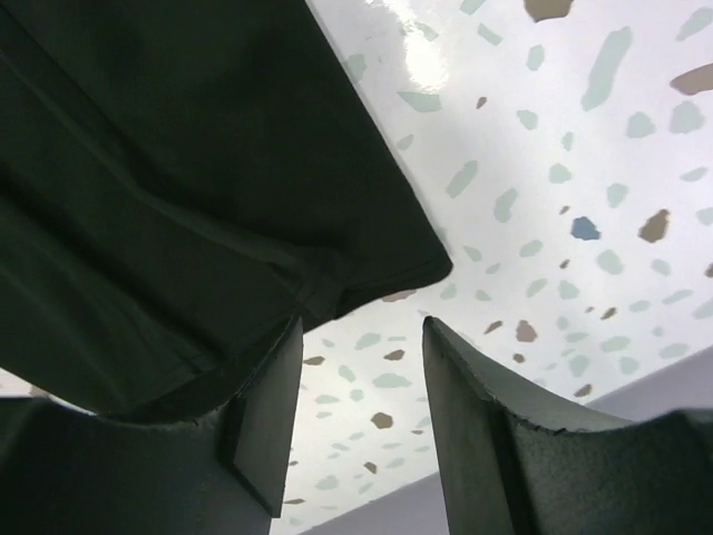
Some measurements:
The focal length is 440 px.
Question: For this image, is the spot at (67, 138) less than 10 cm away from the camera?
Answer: No.

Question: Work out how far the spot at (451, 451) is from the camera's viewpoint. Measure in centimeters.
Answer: 10.3 cm.

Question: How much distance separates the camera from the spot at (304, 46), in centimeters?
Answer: 16.4 cm.

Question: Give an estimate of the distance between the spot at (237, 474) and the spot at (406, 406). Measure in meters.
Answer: 0.233 m.

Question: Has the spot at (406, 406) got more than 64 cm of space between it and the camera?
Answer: No.

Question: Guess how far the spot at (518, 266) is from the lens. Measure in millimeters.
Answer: 236 mm.

